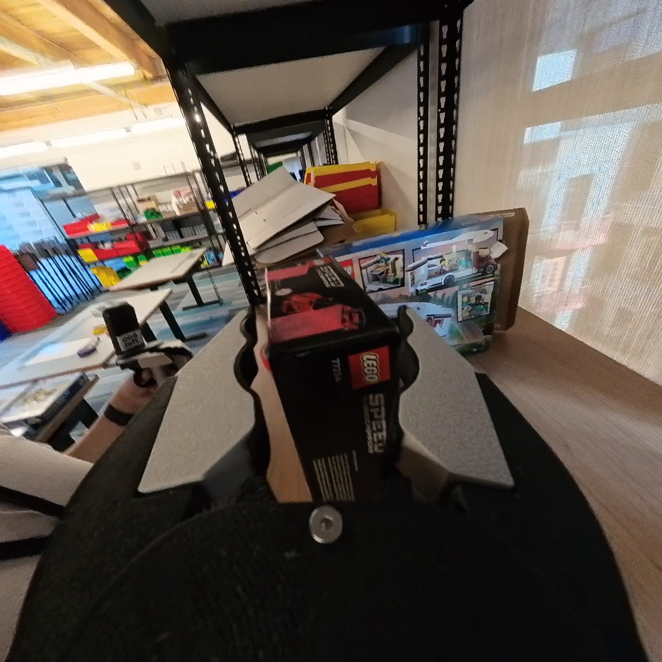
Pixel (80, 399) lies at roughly one hundred forty-six centimetres from the camera.
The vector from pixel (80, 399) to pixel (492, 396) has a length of one hundred ninety-seven centimetres.
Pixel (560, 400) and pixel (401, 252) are thirty centimetres apart.
